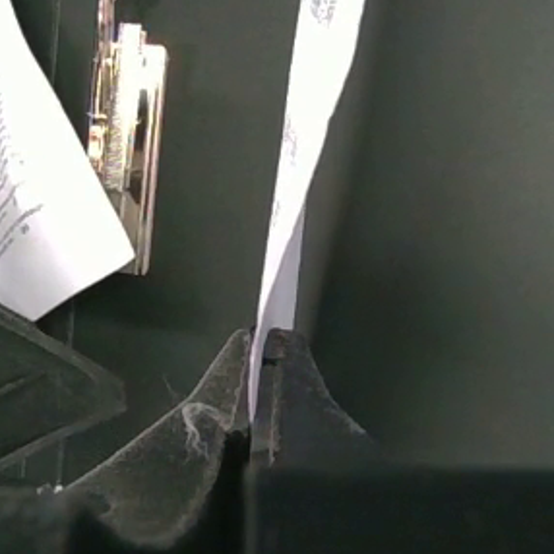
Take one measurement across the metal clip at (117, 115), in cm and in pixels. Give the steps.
True span ~ 3.3 cm
Edges: (90, 113), (162, 119)
Apparent span = sqrt((162 - 90)**2 + (119 - 113)**2) = 72 px
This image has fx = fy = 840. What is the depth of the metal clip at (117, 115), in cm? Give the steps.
Distance from the camera = focal length * true span / apparent span = 840 * 3.3 / 72 = 38.5 cm
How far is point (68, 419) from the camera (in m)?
0.283
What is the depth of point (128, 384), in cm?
37.8
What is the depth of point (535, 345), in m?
0.335
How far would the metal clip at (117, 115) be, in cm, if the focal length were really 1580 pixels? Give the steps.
Distance from the camera = focal length * true span / apparent span = 1580 * 3.3 / 72 = 72.4 cm
